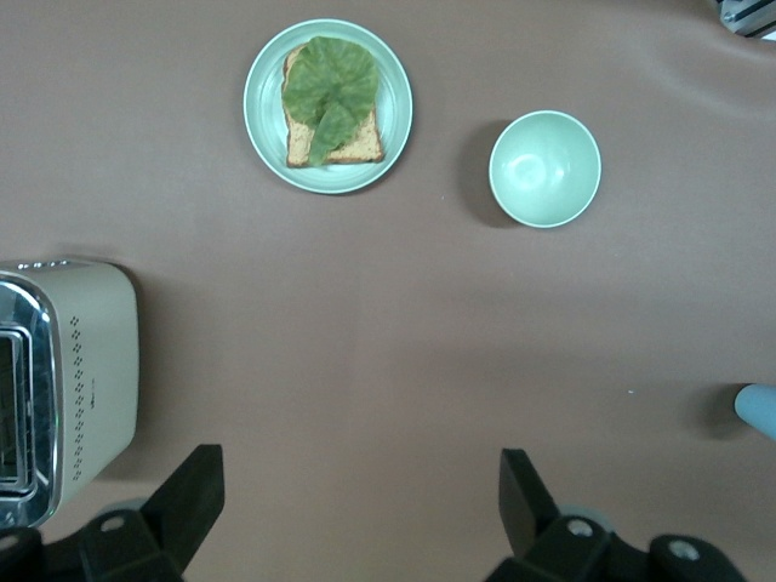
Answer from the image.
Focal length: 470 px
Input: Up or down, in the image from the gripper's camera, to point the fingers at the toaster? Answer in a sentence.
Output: Seen from the hand camera, aiming at the toaster calls for a shift up.
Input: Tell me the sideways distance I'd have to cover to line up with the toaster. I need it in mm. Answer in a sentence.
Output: For the fingers to line up with the toaster, the hand should shift 298 millimetres to the left.
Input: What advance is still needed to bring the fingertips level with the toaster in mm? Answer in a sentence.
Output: In the pointing direction, the distance still to close between the jaws and the toaster is 282 millimetres.
